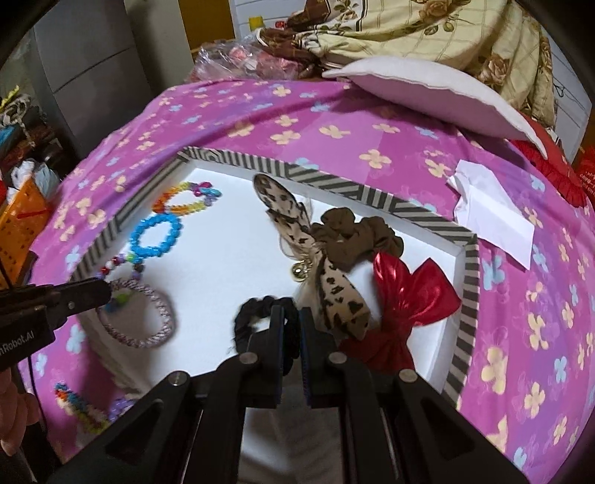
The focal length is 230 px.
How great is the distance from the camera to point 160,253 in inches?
7.90

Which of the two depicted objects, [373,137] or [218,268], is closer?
[218,268]

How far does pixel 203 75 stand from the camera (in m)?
0.557

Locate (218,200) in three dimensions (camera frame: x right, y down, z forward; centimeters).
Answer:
(-7.5, -5.9, 23.4)

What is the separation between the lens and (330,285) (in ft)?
0.444

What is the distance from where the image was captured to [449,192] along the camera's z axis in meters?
0.218

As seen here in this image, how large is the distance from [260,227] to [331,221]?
0.221ft

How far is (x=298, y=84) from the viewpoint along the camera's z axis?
446mm

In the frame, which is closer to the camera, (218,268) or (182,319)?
(182,319)

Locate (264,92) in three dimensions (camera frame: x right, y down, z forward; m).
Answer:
(-0.051, -0.370, 0.425)

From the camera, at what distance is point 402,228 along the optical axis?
183mm

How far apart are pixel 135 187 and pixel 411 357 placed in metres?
0.385

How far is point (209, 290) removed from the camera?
178 millimetres

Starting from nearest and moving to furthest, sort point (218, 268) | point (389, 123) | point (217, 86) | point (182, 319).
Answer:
1. point (182, 319)
2. point (218, 268)
3. point (389, 123)
4. point (217, 86)

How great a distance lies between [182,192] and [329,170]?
0.177 meters

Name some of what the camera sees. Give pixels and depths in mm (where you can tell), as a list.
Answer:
- black scrunchie (257, 324): 153 mm
- leopard band (298, 238)
- lilac coil bracelet (136, 313)

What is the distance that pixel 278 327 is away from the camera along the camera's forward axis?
0.098 metres

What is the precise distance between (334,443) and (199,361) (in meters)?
0.113
